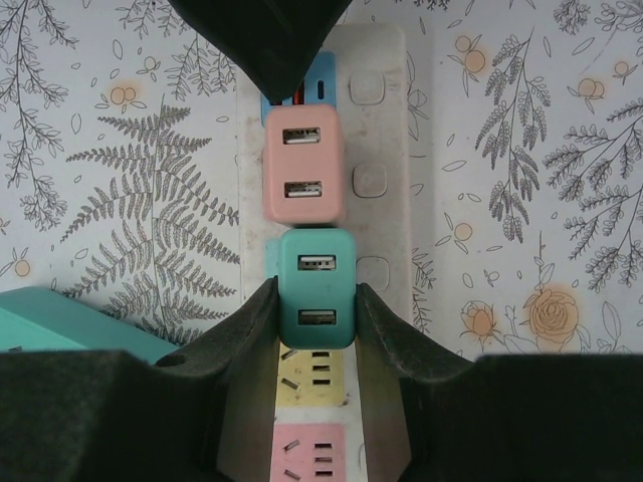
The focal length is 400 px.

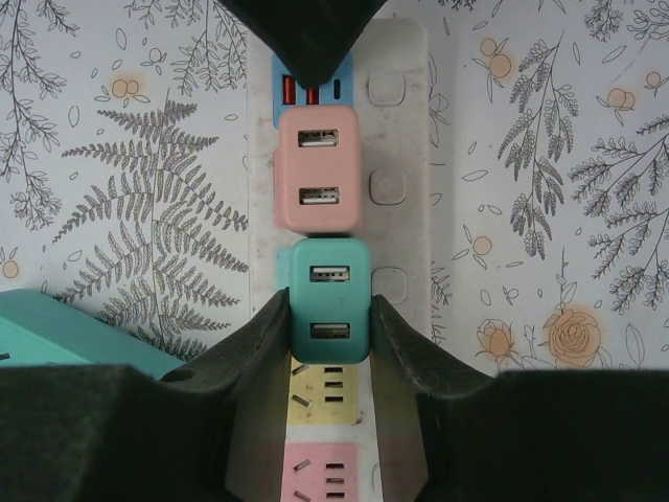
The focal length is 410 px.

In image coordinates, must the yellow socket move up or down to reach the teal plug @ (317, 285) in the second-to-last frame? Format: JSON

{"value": "up"}

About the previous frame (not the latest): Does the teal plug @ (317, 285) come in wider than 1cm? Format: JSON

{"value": true}

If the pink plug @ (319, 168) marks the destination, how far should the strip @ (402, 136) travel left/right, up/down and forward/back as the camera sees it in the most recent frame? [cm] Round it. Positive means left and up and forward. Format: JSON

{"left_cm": 3, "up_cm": -2, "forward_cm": -5}

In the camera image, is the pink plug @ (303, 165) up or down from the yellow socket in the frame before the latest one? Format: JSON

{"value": "up"}

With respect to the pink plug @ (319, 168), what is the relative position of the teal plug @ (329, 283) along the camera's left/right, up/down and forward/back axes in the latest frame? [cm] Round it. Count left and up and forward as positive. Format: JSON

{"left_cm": 0, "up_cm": -4, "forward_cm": 0}

